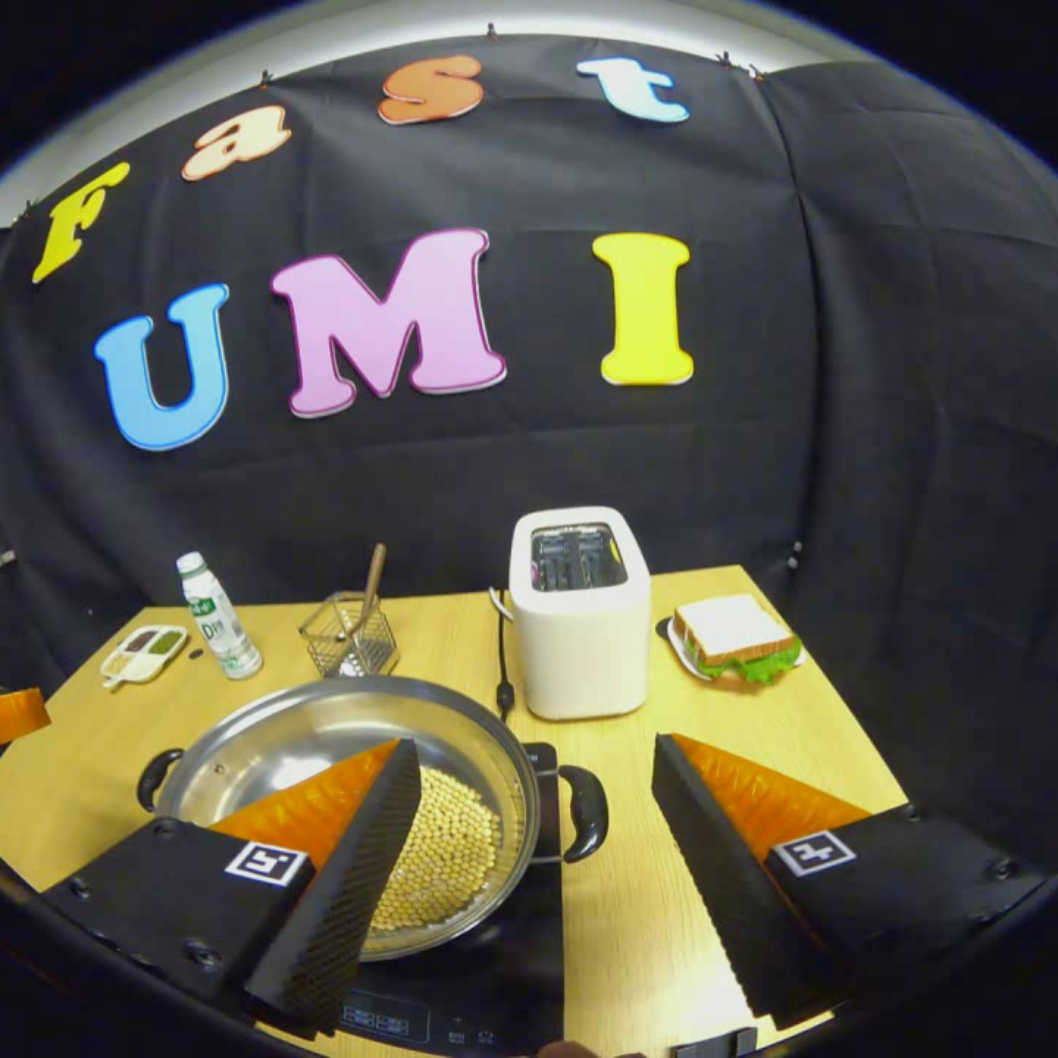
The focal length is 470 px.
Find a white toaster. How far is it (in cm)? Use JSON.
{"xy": [576, 563], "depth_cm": 45.2}
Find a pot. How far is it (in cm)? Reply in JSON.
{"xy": [322, 722], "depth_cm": 34.3}
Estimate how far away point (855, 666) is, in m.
0.75
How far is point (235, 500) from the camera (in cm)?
77.3
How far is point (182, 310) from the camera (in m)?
0.59
